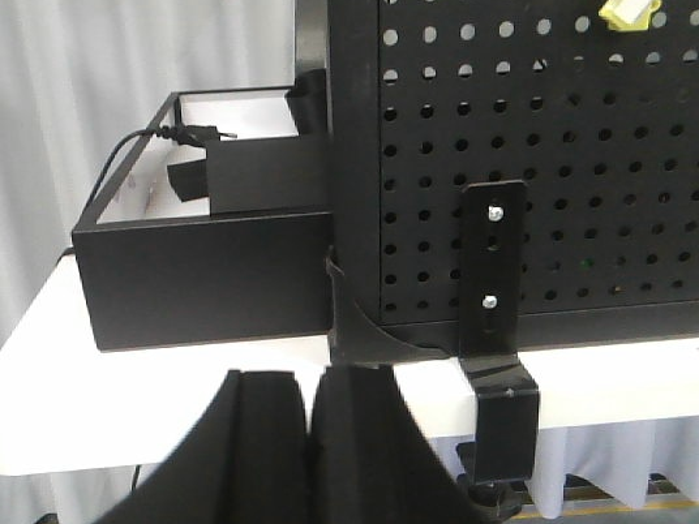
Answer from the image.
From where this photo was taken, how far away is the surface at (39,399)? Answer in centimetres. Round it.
Roughly 31 centimetres
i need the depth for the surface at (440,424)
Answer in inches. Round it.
Roughly 12 inches
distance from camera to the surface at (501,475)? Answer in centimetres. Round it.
Roughly 32 centimetres
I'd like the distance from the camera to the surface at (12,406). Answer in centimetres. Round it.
Roughly 30 centimetres
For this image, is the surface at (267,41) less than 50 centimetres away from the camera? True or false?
False
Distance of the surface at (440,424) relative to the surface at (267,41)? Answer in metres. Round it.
Roughly 0.80 metres
